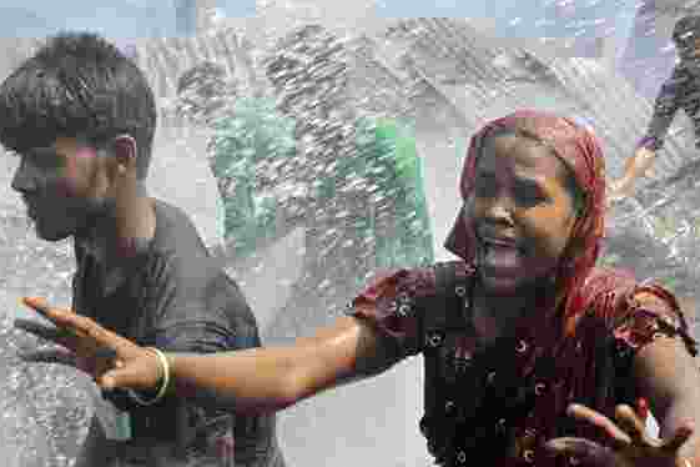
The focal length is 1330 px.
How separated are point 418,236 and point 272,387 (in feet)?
9.04

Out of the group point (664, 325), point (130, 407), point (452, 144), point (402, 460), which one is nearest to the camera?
point (664, 325)

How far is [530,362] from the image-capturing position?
1799mm

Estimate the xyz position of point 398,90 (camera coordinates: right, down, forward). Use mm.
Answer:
(221, -644, 6056)

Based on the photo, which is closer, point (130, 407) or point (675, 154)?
point (130, 407)

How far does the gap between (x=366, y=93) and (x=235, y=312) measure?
144 inches

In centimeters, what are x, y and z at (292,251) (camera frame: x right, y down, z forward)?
(-22, 7, 511)

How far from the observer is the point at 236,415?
238 cm

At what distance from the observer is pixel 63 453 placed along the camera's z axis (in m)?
4.24

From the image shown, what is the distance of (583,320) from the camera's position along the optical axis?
1.78m

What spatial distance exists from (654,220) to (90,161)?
3.52 meters

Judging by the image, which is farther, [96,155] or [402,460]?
[402,460]

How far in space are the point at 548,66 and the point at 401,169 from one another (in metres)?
2.72

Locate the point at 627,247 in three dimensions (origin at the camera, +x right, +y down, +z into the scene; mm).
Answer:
(1090, 55, 5195)

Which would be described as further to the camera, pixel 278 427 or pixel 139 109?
pixel 278 427

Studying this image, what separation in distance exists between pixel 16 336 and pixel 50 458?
0.44 meters

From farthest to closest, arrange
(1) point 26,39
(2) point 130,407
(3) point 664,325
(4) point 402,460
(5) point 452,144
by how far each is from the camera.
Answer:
(1) point 26,39
(5) point 452,144
(4) point 402,460
(2) point 130,407
(3) point 664,325

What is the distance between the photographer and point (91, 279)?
8.16ft

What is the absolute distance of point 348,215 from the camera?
4.71 m

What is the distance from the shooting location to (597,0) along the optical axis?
299 inches

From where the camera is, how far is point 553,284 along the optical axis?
1804 millimetres

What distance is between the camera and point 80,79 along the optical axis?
236 cm

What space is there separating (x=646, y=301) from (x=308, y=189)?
3154 millimetres
